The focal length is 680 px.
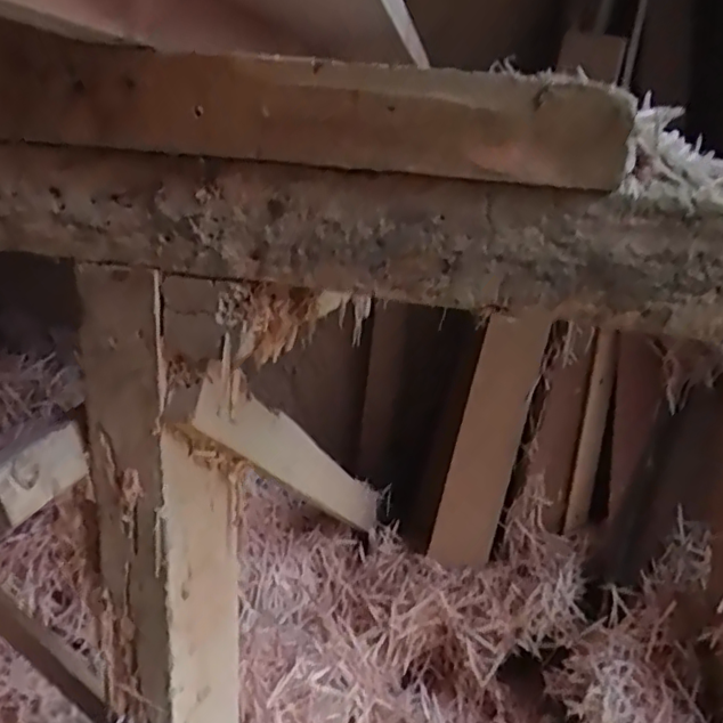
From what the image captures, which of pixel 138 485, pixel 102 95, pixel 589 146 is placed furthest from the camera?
pixel 138 485

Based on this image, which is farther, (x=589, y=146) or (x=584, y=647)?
(x=584, y=647)

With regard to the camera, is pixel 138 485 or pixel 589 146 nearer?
pixel 589 146

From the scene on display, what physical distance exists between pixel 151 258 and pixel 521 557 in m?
0.67

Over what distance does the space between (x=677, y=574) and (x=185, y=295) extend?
69.6cm

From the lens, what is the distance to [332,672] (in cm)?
72.3

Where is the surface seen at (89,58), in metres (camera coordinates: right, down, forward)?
(-0.134, -0.149, 0.335)

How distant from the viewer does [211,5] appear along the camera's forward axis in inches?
13.84

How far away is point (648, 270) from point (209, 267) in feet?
0.73

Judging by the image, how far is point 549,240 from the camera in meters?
0.34

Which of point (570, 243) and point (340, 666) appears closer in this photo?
point (570, 243)

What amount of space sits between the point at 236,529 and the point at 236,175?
0.28m

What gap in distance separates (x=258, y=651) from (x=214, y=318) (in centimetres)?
49.8

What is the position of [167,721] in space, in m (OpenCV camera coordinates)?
(-0.126, 0.233, 0.441)

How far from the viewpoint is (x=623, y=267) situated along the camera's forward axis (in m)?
0.34

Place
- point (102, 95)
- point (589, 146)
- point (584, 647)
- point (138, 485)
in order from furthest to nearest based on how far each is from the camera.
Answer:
point (584, 647) > point (138, 485) > point (102, 95) > point (589, 146)

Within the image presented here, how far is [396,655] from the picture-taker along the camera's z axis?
82.0cm

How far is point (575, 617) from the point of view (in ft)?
2.62

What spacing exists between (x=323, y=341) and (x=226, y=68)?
80.8 centimetres

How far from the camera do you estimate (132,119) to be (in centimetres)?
34.7

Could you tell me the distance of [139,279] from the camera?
37.2 cm

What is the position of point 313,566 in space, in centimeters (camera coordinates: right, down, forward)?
(-6.5, 27.3, 91.0)

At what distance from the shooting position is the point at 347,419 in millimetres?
1124
